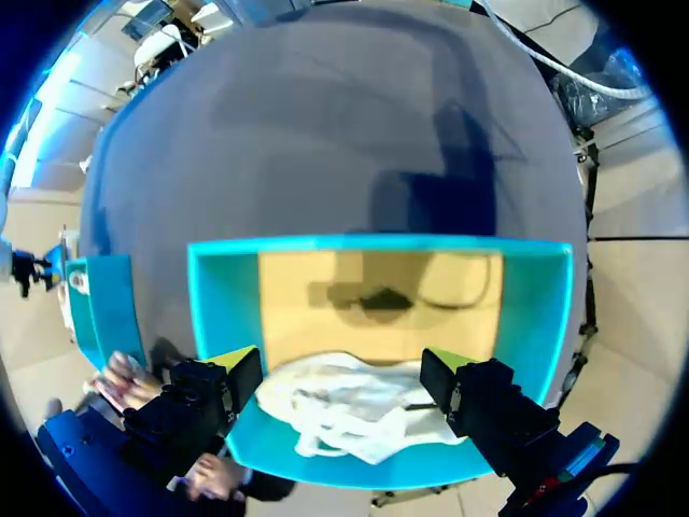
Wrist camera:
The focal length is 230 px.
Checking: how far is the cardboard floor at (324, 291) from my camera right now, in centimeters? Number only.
30.9
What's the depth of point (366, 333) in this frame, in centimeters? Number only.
30.4
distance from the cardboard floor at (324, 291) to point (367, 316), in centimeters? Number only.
6.8
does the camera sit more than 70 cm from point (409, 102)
No
